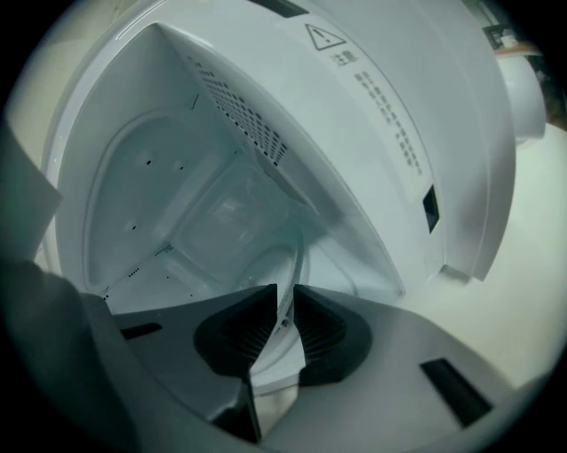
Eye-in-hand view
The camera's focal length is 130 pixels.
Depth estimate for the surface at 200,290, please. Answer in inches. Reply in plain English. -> The range from the camera to the surface at 200,290 is 10.1 inches.
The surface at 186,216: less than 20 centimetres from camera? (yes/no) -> no
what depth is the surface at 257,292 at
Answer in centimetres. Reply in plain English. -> The estimated depth of the surface at 257,292 from the camera is 9.1 centimetres.
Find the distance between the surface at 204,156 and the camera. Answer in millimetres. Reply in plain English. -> From the lens, the surface at 204,156 is about 167 millimetres away.
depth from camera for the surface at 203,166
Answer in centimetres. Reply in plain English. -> The camera is separated from the surface at 203,166 by 18.4 centimetres.
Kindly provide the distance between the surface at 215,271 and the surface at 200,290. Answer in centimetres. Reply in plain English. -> distance from the surface at 215,271 to the surface at 200,290 is roughly 5.8 centimetres
